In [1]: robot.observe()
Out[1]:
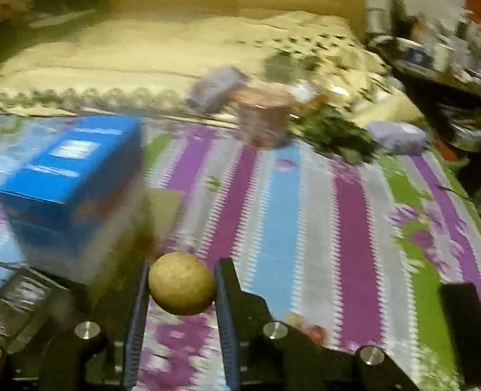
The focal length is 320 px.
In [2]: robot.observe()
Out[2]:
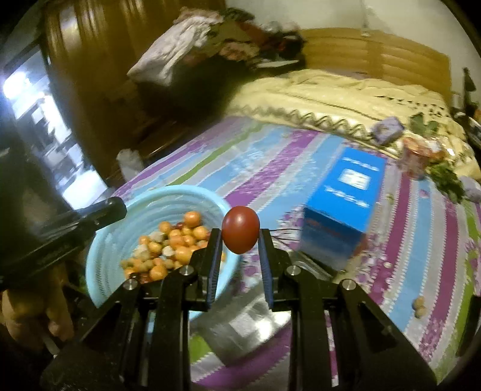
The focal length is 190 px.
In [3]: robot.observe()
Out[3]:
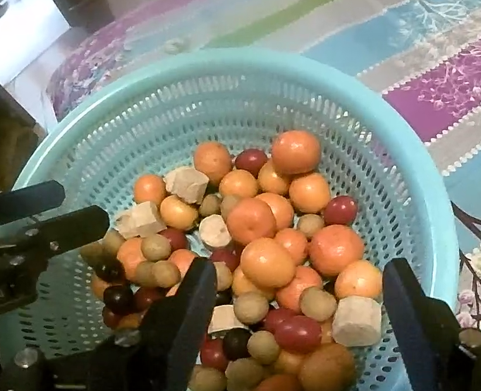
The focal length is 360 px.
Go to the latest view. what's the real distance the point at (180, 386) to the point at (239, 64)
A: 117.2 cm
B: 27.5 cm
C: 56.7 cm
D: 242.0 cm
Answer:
B
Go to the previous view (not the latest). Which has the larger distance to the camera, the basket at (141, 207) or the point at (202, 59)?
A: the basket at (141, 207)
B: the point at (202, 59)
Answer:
B
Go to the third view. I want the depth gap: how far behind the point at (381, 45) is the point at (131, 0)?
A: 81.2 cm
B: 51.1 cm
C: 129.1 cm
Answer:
A
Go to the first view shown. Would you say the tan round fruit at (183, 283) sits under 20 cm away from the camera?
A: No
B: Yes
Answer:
B
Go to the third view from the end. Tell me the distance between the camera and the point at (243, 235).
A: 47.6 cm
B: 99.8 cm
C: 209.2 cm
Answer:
A
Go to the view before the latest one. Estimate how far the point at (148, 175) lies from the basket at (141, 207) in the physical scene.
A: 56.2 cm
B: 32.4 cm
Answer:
B
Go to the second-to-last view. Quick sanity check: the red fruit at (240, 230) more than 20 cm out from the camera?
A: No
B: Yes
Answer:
A
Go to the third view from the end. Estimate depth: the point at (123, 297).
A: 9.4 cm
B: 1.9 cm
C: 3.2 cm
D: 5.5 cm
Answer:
A
